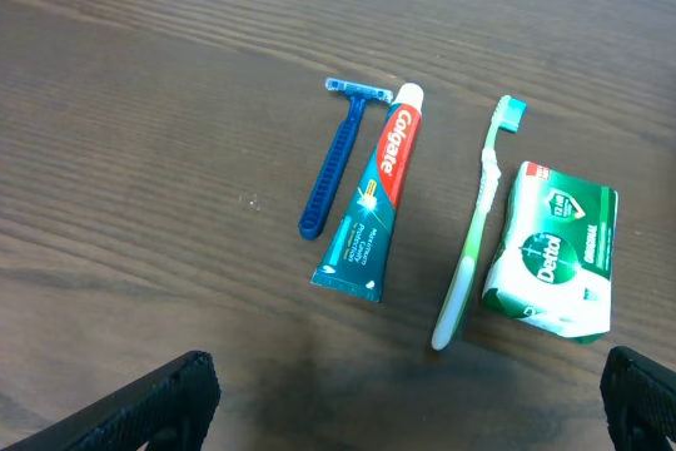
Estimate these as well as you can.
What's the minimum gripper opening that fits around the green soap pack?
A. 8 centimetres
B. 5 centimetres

B.

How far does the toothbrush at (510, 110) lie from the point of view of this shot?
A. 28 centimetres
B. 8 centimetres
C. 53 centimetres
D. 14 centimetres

A.

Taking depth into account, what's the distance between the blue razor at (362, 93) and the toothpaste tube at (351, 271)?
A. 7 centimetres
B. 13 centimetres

B.

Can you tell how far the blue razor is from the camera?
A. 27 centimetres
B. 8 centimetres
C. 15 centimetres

A.

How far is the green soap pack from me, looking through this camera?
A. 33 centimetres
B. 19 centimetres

B.

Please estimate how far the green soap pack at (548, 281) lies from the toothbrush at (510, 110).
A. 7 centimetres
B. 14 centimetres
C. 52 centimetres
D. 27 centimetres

B.

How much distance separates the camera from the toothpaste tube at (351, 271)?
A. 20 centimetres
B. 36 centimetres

A.

